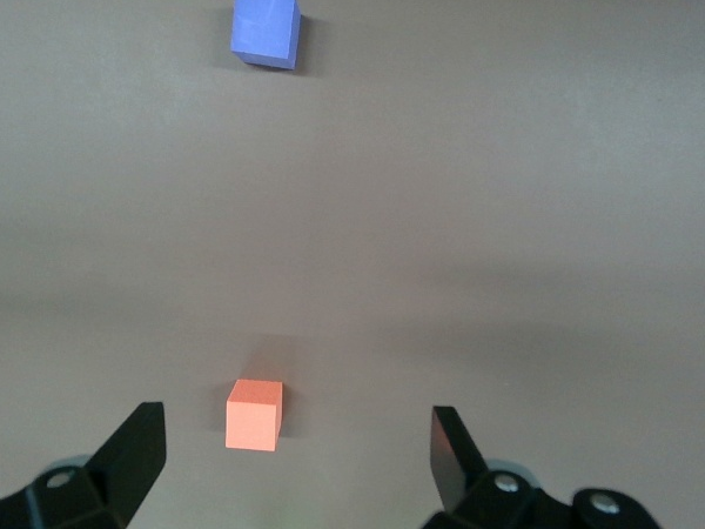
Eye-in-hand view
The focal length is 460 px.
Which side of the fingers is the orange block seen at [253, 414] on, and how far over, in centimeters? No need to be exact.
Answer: Probably 8 cm left.
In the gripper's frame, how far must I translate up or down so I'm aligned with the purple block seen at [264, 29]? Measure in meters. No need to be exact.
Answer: You'd move 0.24 m up.
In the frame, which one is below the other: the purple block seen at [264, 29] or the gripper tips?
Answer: The gripper tips appear below the purple block seen at [264, 29] in the frame.
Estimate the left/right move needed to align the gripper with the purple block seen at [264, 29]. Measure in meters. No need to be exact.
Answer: Estimate: 0.05 m left.
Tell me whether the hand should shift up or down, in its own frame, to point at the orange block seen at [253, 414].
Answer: It's down in the gripper's frame.
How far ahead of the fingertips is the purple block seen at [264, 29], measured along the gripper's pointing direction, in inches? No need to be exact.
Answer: About 13 in, forward only.
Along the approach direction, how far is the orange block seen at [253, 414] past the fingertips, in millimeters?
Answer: About 363 mm.
